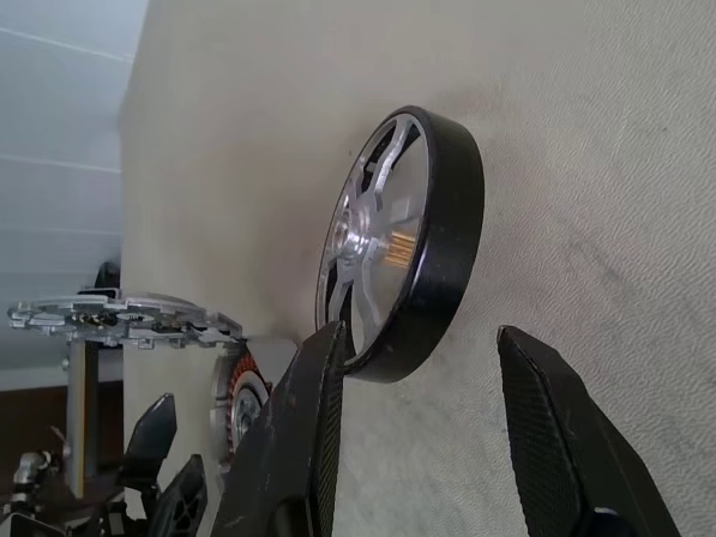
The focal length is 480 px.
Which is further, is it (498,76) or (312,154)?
(312,154)

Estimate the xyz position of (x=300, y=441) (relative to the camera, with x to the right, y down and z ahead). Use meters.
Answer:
(-0.008, 0.025, 0.067)

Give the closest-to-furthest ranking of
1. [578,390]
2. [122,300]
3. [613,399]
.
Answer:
[578,390]
[613,399]
[122,300]

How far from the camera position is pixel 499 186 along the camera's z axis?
0.469ft

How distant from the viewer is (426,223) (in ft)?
0.395

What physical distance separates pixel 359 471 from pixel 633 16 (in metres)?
0.174

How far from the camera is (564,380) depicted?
80 millimetres

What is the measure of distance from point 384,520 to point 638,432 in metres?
0.101

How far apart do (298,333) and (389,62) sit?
13.4cm

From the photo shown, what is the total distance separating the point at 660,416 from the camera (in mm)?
105

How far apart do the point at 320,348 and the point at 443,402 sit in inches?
3.13

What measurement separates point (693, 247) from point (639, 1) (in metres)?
0.063

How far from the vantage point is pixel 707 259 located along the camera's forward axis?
0.335 ft

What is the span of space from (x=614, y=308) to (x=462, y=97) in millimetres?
85

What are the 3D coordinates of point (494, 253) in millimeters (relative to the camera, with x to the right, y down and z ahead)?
(41, -4, 142)

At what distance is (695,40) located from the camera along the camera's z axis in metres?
0.106

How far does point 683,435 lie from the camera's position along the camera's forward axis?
101 millimetres

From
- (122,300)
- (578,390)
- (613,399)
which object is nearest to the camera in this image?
(578,390)

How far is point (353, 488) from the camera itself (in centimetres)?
19.0

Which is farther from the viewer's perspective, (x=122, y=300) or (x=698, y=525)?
(x=122, y=300)

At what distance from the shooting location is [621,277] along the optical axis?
0.114 m

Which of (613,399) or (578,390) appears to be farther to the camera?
(613,399)

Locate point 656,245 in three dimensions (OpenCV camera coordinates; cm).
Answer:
(6.9, -0.5, 10.9)
